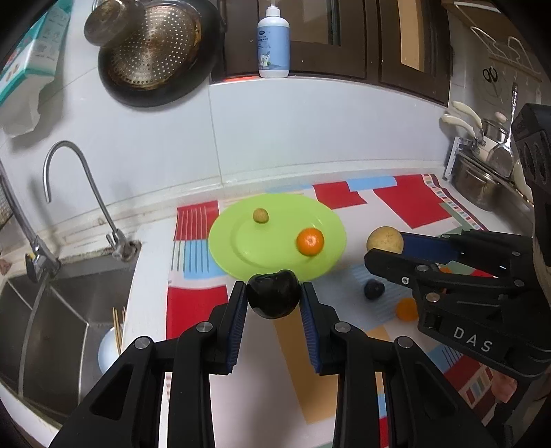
Q1. which one is more distant point (369, 128) or point (442, 309)
A1. point (369, 128)

Q2. Checking: how far is point (369, 128) from point (238, 317)? Round it. Don't use digits.
A2. forty-eight centimetres

Q3. Hey, which is nearer the camera, point (411, 101) or point (309, 324)?
A3. point (309, 324)

Q4. Could you estimate how far point (238, 317) is from the camera? Round it. Don't use digits.
A4. nine centimetres

Q5. I'd like the distance from the camera to point (425, 222). Round it. Don't use digits.
A5. thirty-seven centimetres

Q6. Estimate how far point (291, 91) lies from point (411, 101) in the physical scene. Round it. Don't use digits.
A6. thirty-two centimetres

Q7. Depth to point (291, 91), please. Round it. Don't use digits.
A7. thirty-three centimetres

Q8. Estimate the real-world distance between point (425, 222) and point (442, 309). Round it. Don't use digits.
A8. forty centimetres

